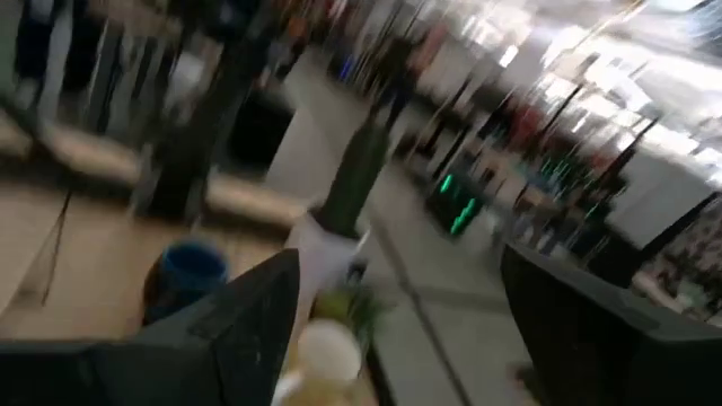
Please determine whether the blue mug @ 181,274 is closer to the camera than pixel 256,379. Return a boolean.
=> false
Which one's further back, pixel 493,96 or the taller cream mug @ 323,350?
=> I think pixel 493,96.
is pixel 646,234 nearer to camera compared to pixel 573,135
Return a boolean.
=> true
What is the distance between the camera and pixel 476,108?
=> It's roughly 3.81 m from the lens.
For this image, determine the depth of pixel 369,298.
=> Somewhere near 0.61 m.
